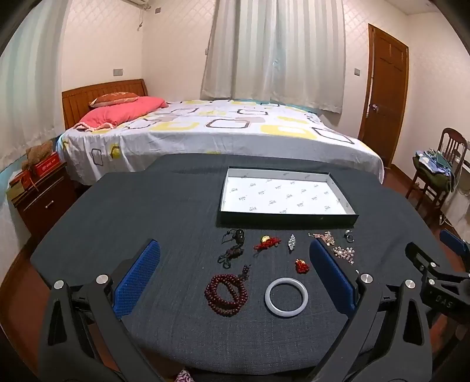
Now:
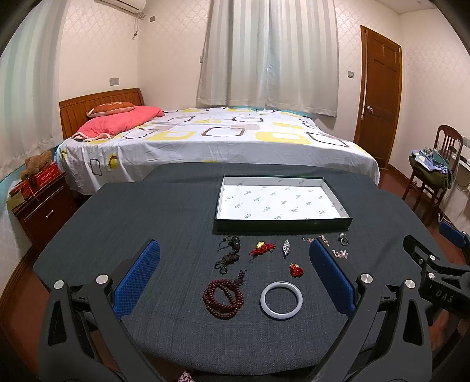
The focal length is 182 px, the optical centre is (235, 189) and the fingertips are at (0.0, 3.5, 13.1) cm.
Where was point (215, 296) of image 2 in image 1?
[218, 292]
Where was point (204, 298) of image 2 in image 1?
[206, 293]
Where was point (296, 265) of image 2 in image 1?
[301, 261]
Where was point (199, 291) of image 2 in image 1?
[201, 285]
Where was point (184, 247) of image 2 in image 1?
[186, 239]
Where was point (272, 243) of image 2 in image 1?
[277, 237]
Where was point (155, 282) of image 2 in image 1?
[157, 274]
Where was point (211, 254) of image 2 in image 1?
[214, 247]
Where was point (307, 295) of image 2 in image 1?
[312, 292]
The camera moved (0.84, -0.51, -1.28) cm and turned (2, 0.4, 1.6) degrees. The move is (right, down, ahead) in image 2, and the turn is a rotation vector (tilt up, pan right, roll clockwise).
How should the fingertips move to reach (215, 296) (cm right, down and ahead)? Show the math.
Match in image 1: (218, 292)
Lens distortion: too large to triangulate
Depth ≈ 25.6 cm
Right of the camera ≈ -3.1 cm
Down from the camera ≈ 17.4 cm
Offset = (right, down, depth) − fingertips = (-3.1, 17.4, 25.6) − (0.0, 3.5, 13.1) = (-3.1, 13.9, 12.5) cm
If I closed now, would that point be between the fingertips? no
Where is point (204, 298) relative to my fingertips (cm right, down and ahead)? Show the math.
Match in image 1: (206, 293)
Lens distortion: too large to triangulate
Depth ≈ 25.1 cm
Right of the camera ≈ -5.0 cm
Down from the camera ≈ 17.4 cm
Offset = (right, down, depth) − fingertips = (-5.0, 17.4, 25.1) − (0.0, 3.5, 13.1) = (-5.0, 13.9, 12.0) cm
If I closed now, would that point be between the fingertips? no
